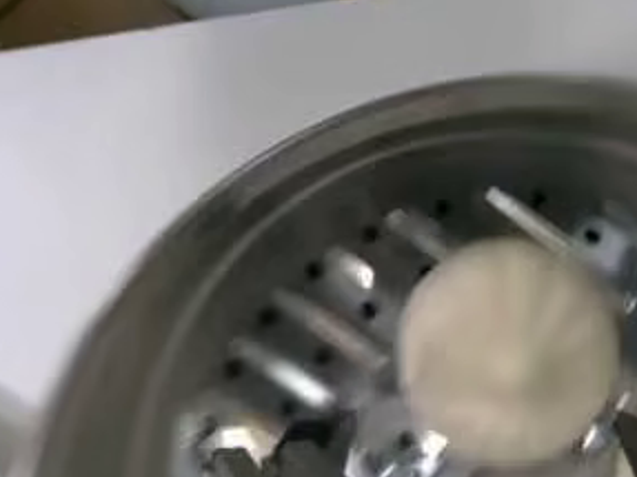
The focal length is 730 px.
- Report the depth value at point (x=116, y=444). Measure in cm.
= 24.0
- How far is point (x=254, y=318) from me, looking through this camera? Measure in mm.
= 266
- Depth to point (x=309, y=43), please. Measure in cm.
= 41.5
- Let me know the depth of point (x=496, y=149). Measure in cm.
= 24.8
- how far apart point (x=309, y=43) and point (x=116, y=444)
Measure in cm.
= 25.3
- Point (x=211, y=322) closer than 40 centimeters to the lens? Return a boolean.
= True
